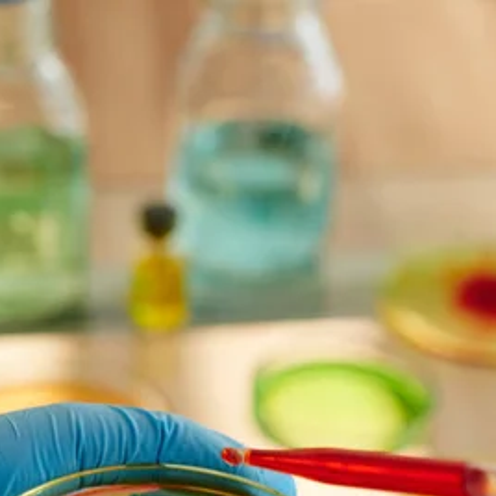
The yellow agar in petri dish at [34, 398] — depth?

roughly 973 millimetres

distance from camera to the small brown bottle at [158, 274]?

roughly 1013 millimetres

Figure out the length of the small brown bottle at [158, 274].

roughly 54 millimetres

